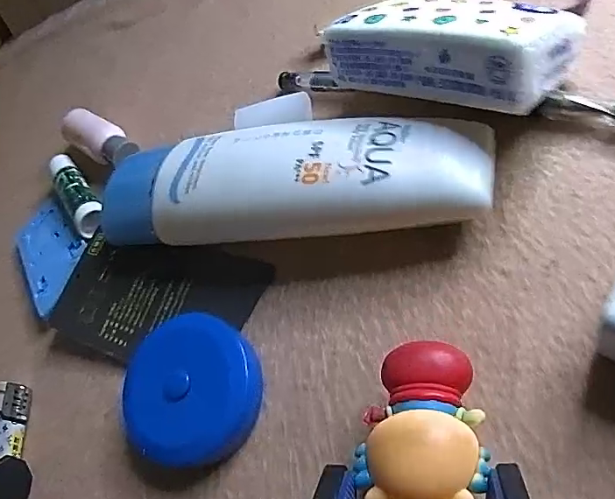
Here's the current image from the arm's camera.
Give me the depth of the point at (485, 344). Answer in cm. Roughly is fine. It's roughly 14 cm from the lens.
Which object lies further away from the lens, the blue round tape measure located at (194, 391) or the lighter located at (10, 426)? The lighter is further.
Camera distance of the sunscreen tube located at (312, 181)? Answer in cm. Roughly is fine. Estimated at 16 cm.
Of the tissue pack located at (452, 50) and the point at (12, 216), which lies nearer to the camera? The tissue pack located at (452, 50) is nearer the lens.
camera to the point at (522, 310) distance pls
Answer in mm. Its depth is about 142 mm.
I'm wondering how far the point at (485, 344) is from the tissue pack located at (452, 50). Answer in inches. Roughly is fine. I'd say 3 in.
